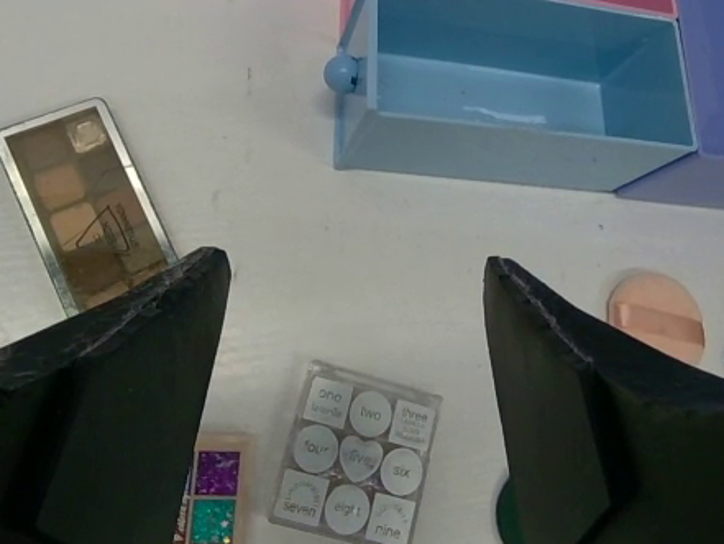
For alignment with the little grey grid palette near (x=350, y=485), what lateral step should the arm take? Use a full sentence.
To line the gripper up with the little grey grid palette near (x=350, y=485), it needs to move 0.6 cm left.
Side of the glitter palette near (x=207, y=534) with respect to the end effector: left or right? Use a full sentence.
The glitter palette near (x=207, y=534) is positioned to the gripper's left.
left or right of the jaws: the bronze palette near (x=102, y=240)
Use a full sentence.
The lateral correction needed for the bronze palette near (x=102, y=240) is to the left.
What is the remaining forward travel for the fingers to reach the bronze palette near (x=102, y=240)? Use a full sentence.
The remaining forward travel before the fingers are even with the bronze palette near (x=102, y=240) is 8.6 cm.
